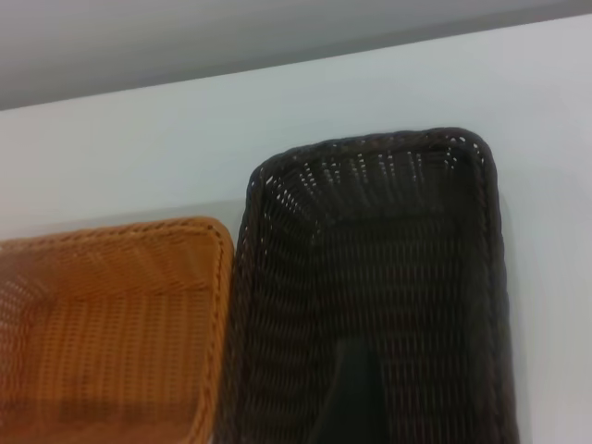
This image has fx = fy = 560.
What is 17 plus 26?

43

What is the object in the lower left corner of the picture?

An orange-brown woven basket

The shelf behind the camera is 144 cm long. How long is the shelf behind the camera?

144 cm

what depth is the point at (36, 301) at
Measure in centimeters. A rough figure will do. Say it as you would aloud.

sixty centimetres

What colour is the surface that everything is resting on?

The surface is white.

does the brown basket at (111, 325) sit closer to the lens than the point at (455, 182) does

no

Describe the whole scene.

Two open woven baskets sit side by side on a white table, an orange-brown one on the left and a larger-looking dark one in the middle. Both look empty. A blurry dark shape sticks up from the bottom edge of the picture, in front of the dark basket.

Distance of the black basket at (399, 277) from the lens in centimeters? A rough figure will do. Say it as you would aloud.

fifty centimetres

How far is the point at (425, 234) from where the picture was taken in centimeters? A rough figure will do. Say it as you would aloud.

fifty-one centimetres

